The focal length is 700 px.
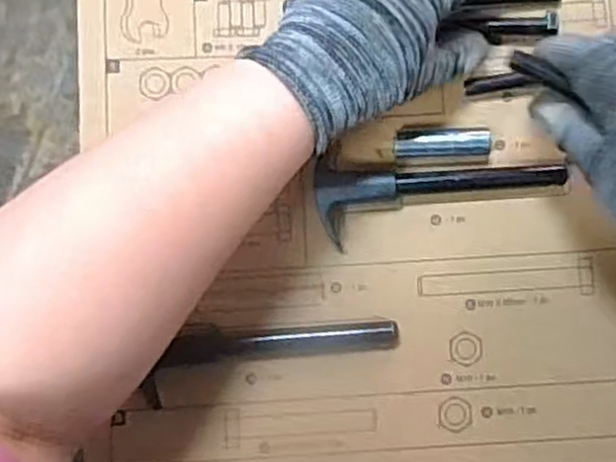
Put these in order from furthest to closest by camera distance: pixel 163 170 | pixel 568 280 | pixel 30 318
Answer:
pixel 568 280, pixel 163 170, pixel 30 318

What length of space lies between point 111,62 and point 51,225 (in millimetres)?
160

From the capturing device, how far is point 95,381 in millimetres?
267

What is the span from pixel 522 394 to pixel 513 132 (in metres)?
0.14

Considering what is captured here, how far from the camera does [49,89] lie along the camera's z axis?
425mm

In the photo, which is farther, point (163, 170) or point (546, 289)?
point (546, 289)

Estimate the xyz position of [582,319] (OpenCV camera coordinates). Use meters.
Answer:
(0.142, 0.045, 0.344)

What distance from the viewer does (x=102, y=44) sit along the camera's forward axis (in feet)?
1.32

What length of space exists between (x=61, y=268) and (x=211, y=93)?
93 mm

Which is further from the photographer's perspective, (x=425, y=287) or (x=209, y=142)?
(x=425, y=287)

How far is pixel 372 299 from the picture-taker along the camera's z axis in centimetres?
36.3

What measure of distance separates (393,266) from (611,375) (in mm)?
126

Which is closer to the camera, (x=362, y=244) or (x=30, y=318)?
(x=30, y=318)

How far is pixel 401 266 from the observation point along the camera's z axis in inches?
14.31

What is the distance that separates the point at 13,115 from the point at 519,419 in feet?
1.06

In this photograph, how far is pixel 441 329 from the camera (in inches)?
13.93

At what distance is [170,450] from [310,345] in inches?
3.43

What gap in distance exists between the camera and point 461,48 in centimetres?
34.4

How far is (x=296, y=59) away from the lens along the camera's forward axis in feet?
0.99

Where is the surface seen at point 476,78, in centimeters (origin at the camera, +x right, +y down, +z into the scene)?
(8.9, -8.1, 36.7)

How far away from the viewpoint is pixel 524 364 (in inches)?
13.59

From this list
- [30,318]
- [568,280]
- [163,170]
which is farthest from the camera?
[568,280]

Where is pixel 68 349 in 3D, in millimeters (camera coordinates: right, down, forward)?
(-80, 41, 254)
